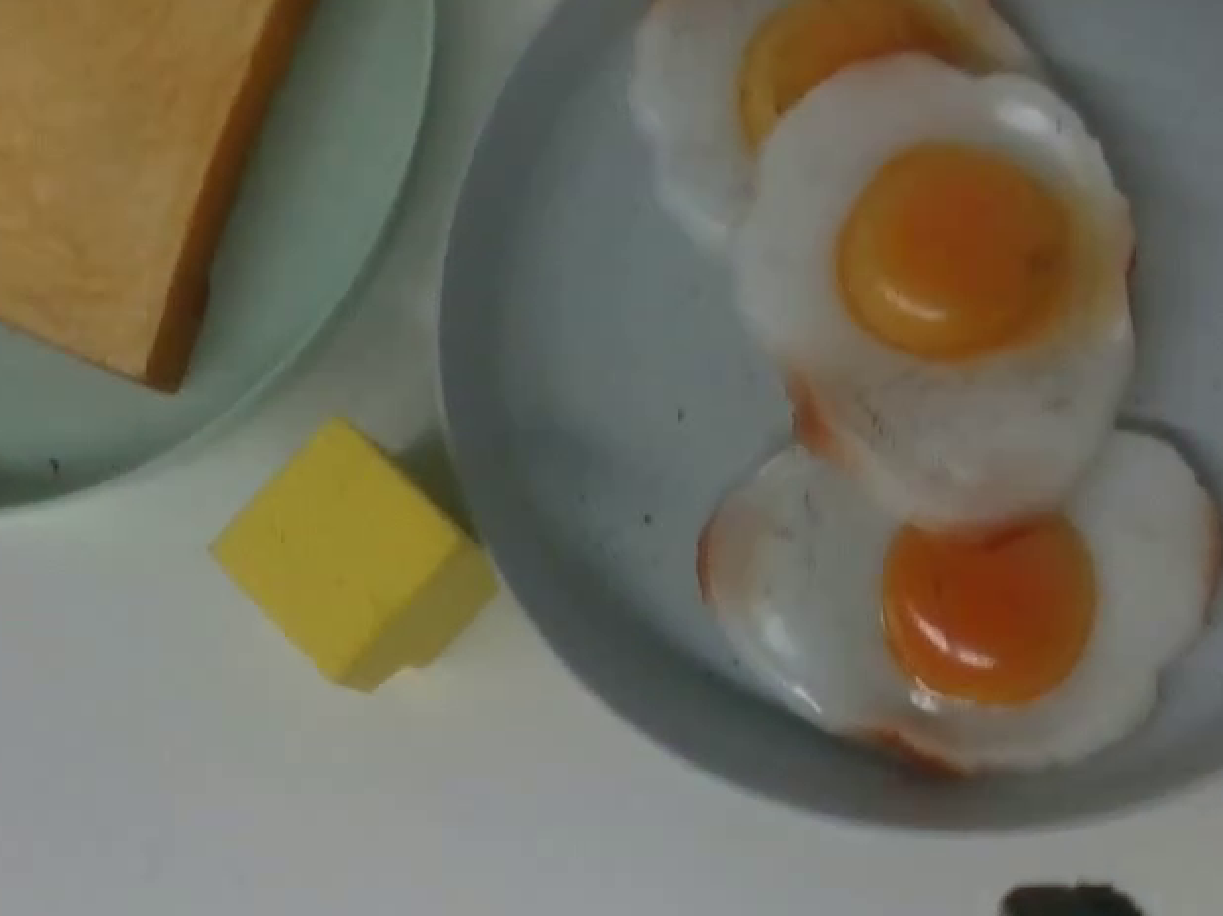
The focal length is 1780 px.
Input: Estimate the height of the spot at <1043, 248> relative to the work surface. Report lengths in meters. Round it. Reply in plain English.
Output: It's 0.02m up.
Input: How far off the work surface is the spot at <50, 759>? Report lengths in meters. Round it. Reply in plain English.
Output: Its height is 0.00m.
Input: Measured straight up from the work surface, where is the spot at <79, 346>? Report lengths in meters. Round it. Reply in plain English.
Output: It's 0.02m up.
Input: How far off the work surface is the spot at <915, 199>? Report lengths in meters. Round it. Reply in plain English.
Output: Its height is 0.02m.
